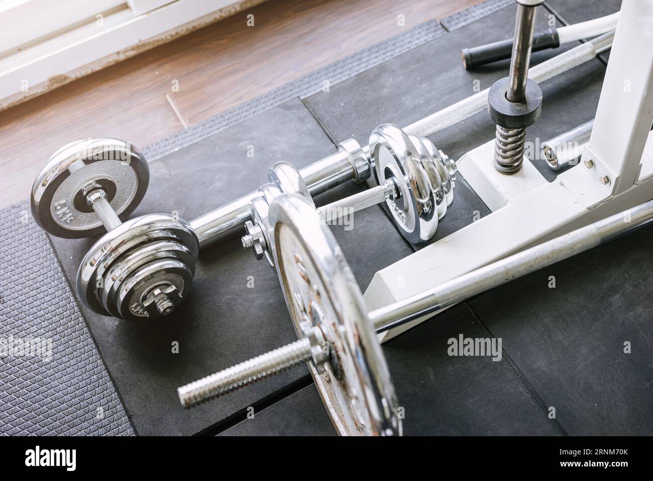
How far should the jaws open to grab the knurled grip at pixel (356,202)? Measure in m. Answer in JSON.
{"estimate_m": 0.03}
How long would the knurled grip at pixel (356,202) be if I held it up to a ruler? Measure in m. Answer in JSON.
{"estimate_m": 0.13}
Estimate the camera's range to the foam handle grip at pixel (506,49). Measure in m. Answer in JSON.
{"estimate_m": 2.04}
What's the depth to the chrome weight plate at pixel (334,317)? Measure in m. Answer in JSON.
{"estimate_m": 1.35}
